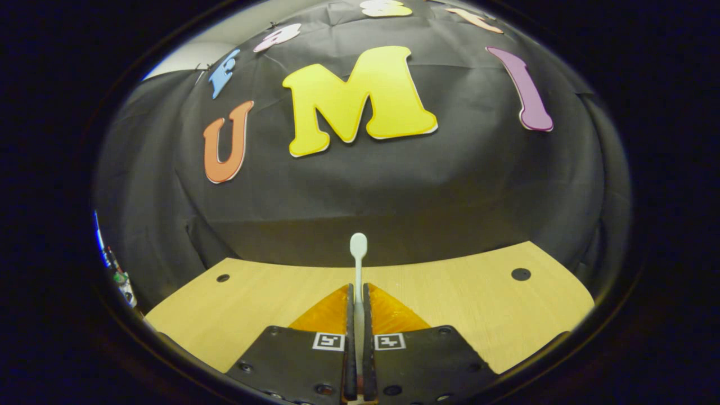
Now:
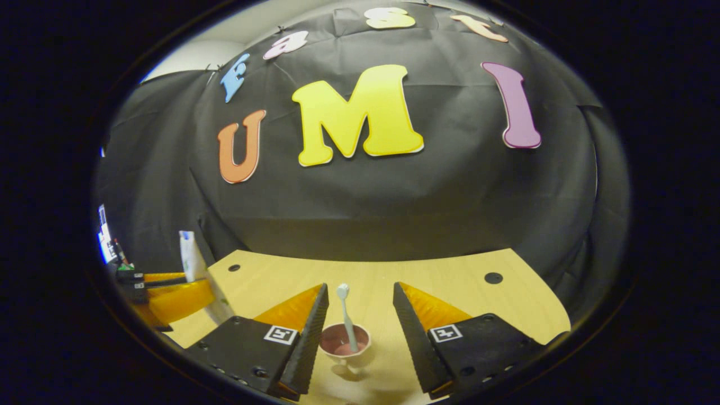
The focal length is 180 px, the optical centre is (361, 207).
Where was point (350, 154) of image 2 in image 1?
[350, 138]
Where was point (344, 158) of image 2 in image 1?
[343, 144]
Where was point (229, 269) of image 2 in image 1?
[218, 279]
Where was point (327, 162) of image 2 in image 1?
[323, 150]
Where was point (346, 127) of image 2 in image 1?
[345, 109]
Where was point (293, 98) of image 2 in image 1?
[284, 83]
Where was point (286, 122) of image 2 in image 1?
[276, 111]
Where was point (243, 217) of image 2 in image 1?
[230, 220]
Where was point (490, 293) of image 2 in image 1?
[521, 290]
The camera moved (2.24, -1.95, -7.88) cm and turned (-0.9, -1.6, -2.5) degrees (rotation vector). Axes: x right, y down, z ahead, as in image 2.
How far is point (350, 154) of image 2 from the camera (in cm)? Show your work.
Match in image 1: (350, 138)
Lens distortion: too large to triangulate
Depth ≈ 42.4 cm
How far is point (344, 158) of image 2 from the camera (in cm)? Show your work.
Match in image 1: (343, 144)
Lens distortion: too large to triangulate
Depth ≈ 43.2 cm
